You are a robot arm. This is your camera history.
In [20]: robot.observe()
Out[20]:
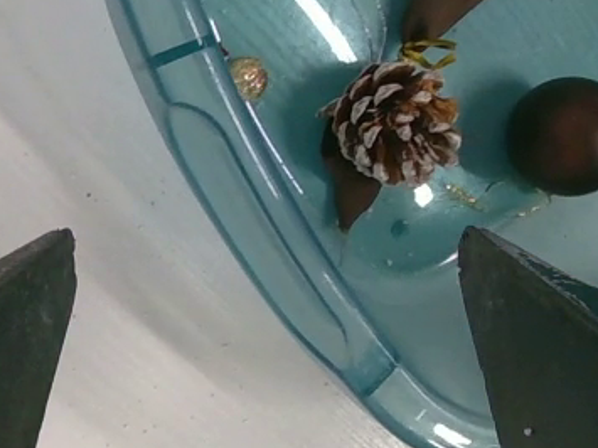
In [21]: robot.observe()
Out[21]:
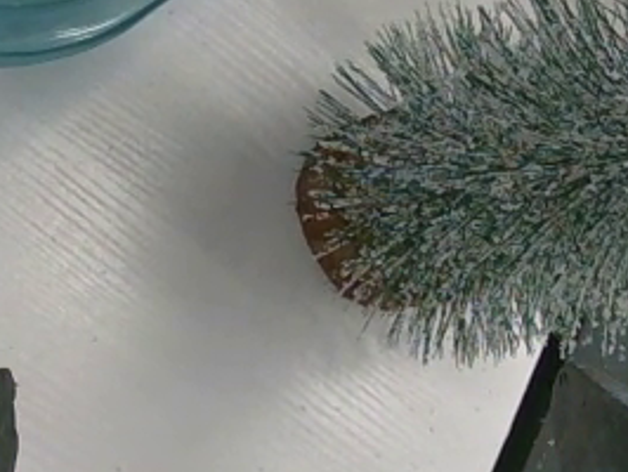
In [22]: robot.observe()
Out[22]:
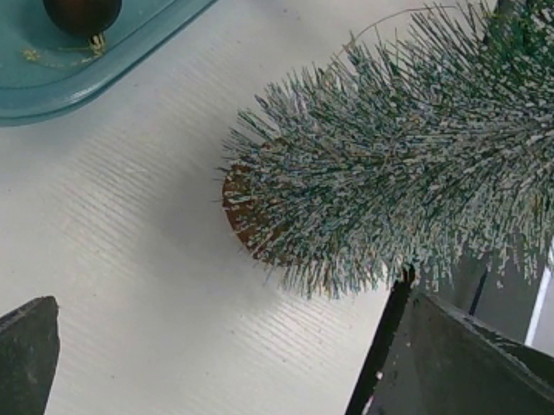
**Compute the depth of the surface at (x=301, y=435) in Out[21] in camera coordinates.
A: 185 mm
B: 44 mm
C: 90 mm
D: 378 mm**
D

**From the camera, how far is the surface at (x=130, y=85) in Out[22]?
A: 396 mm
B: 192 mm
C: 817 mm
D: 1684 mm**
A

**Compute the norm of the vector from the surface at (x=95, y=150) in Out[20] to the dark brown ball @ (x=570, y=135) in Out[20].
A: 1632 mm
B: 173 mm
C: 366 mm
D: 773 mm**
B

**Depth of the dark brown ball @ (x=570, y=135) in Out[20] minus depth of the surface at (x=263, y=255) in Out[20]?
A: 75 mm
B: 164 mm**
A

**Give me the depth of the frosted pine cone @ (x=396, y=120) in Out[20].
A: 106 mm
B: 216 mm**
B

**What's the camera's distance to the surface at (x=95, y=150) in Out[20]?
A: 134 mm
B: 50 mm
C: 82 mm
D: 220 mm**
D

